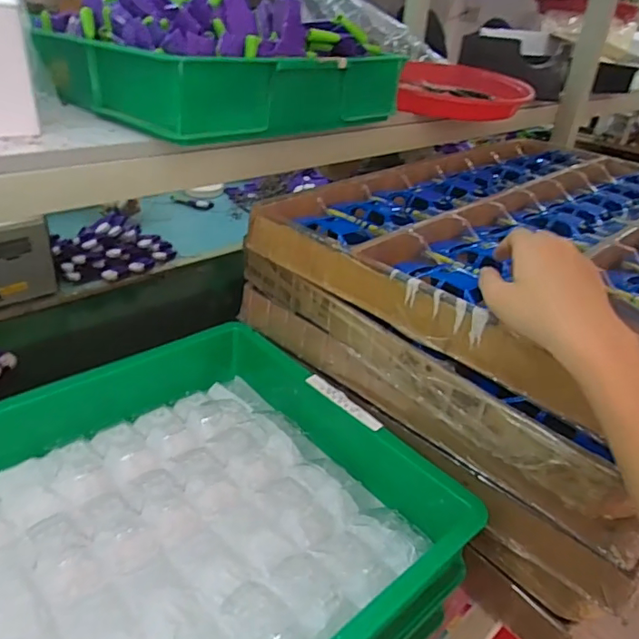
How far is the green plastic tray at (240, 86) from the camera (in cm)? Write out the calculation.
Edges: (52, 82), (396, 107)
True span ≈ 43.4 cm
Apparent span = √((396 − 52)² + (107 − 82)²) = 345 px
Focal length ≈ 530 px
Depth = focal length × true span / apparent span = 530 × 43.4 / 345 = 66.7 cm
